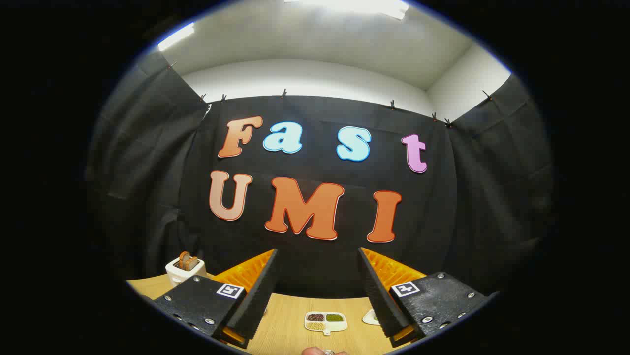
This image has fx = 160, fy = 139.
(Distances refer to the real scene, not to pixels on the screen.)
**I'm wondering how far the point at x=258, y=139 is from the point at x=403, y=272. Tell me briefly.**
Around 0.909 m, point to point.

**I'm wondering how far the point at x=452, y=183 is from the point at x=374, y=110. Tell me briefly.**
Around 0.695 m, point to point.

**I'm wondering how far the point at x=343, y=254 is from the point at x=378, y=280. Tell me briefly.**
Around 0.679 m, point to point.

**What's the distance from my viewpoint to the point at x=343, y=254? Tell me briefly.**
Approximately 0.688 m.

**I want to know how far the point at x=452, y=183 is from the camera. Tell me briefly.**
0.723 m.

